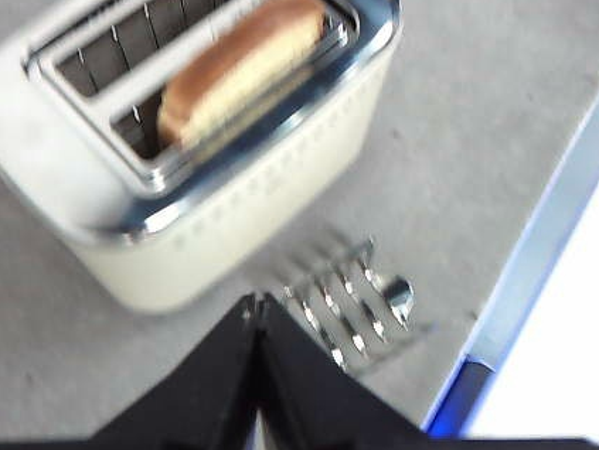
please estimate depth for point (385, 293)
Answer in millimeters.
approximately 504 mm
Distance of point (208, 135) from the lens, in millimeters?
approximately 340 mm
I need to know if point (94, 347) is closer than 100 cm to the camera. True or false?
true
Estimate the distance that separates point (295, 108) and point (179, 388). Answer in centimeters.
approximately 27.6 cm
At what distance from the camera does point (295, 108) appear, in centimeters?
approximately 35.3 cm
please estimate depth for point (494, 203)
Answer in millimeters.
approximately 538 mm
